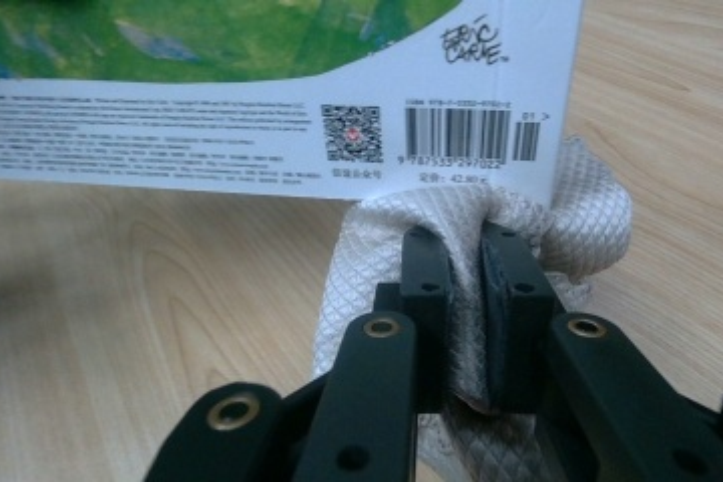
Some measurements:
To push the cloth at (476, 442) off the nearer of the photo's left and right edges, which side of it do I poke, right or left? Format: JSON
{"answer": "left"}

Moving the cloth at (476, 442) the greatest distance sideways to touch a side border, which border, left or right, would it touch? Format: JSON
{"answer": "left"}

